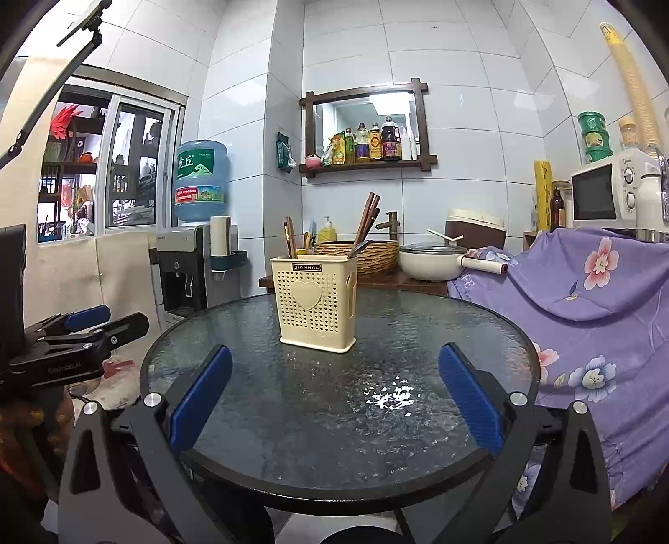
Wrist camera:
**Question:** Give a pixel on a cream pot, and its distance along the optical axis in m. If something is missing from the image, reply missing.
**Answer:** (431, 262), 0.889 m

